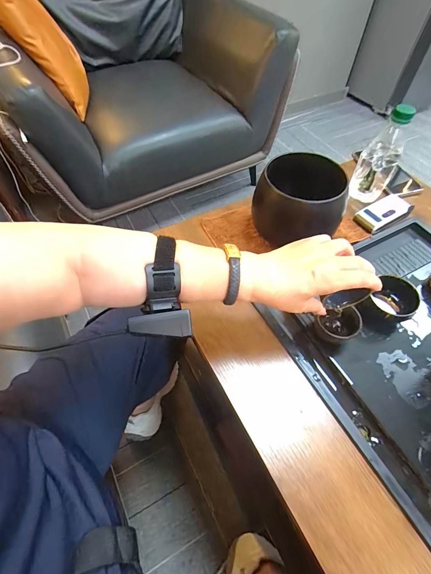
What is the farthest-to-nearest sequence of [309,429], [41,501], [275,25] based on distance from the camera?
1. [275,25]
2. [309,429]
3. [41,501]

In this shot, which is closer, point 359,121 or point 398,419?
point 398,419

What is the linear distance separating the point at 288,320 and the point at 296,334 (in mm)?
25

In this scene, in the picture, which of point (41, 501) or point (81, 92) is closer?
point (41, 501)

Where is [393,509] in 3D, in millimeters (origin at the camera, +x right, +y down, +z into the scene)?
(196, 245, 328)

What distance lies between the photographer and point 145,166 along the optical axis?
1.06 meters

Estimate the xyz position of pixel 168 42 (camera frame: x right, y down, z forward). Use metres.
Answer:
(-0.212, -1.111, 1.350)

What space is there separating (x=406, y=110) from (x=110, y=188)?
916 mm

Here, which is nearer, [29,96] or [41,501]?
[41,501]

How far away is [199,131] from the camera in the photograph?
108.6cm

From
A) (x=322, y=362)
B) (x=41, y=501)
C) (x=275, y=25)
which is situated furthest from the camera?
(x=275, y=25)

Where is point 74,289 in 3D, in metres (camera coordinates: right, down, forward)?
(-0.130, 0.002, 0.274)

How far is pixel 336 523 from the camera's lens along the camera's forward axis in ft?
1.04

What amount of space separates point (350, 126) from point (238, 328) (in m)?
1.94

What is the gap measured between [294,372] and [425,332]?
219 millimetres

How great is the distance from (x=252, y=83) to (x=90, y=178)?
79.2 centimetres

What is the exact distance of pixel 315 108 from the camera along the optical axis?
76.80 inches

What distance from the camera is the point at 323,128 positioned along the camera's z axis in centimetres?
185.6

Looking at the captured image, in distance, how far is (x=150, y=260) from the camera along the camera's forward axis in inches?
12.02

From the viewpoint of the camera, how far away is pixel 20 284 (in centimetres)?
22.7

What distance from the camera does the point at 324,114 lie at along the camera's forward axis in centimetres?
191.8

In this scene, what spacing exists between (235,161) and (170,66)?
51.3 centimetres

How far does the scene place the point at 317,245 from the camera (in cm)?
35.7
